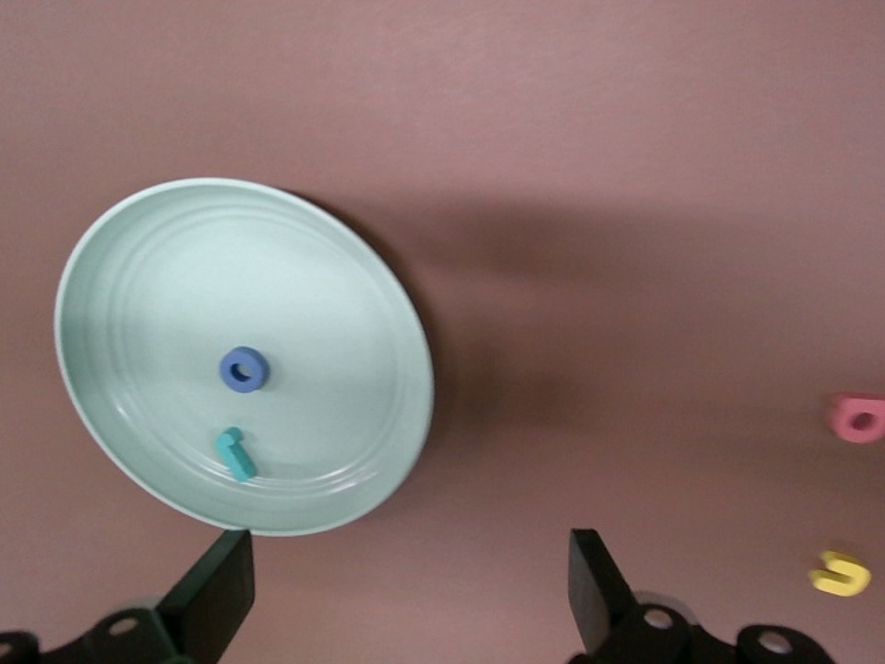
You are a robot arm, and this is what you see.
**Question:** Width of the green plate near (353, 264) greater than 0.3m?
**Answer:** no

